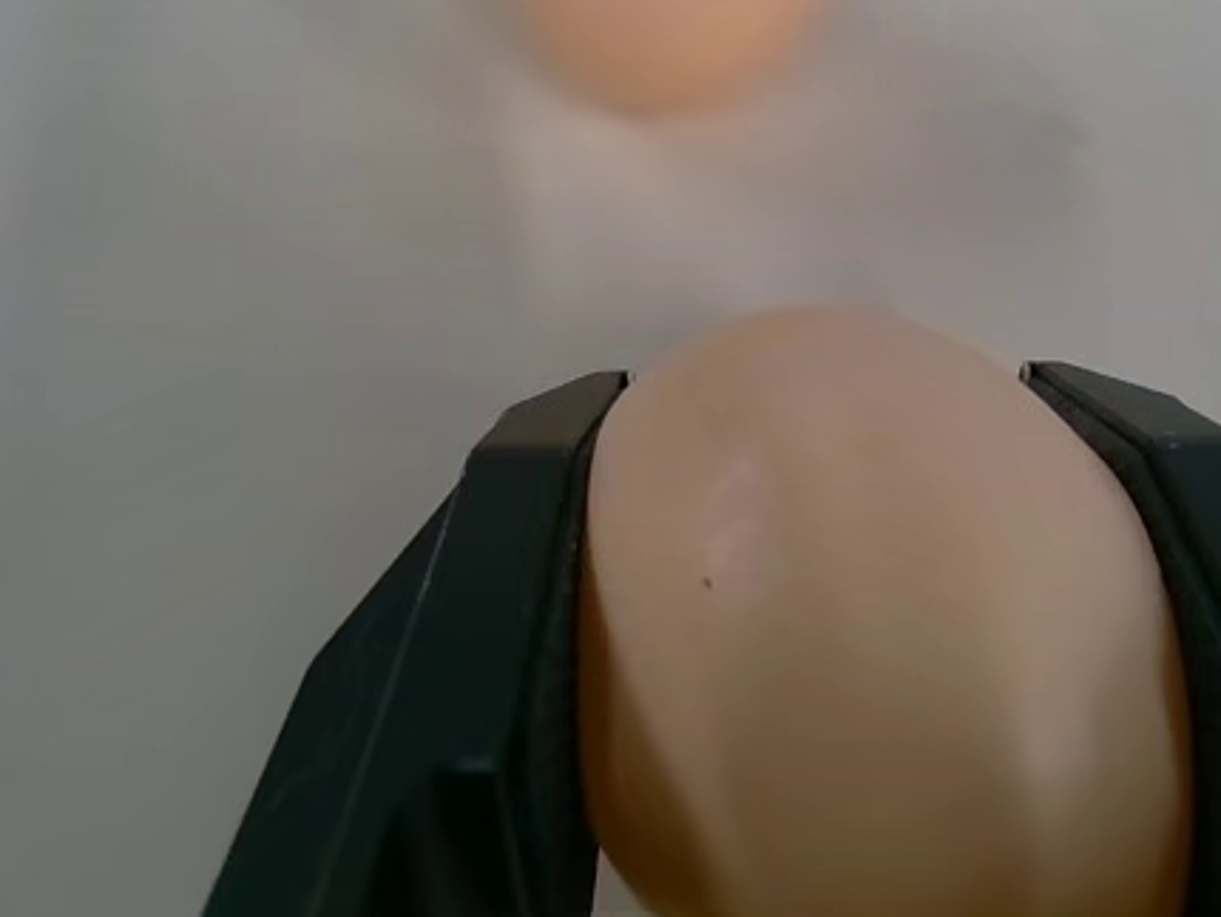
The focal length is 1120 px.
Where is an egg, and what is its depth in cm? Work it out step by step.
Position in the image: (887, 702)
Edge pixels: (580, 655), (1176, 655)
Span in pixels = 1176 - 580 = 596 px
Actual span ~ 3.6 cm
Distance = focal length * actual span / span in pixels = 1120 * 3.6 / 596 = 6.8 cm
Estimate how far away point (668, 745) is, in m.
0.06
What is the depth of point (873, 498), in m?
0.07
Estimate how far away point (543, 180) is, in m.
0.14
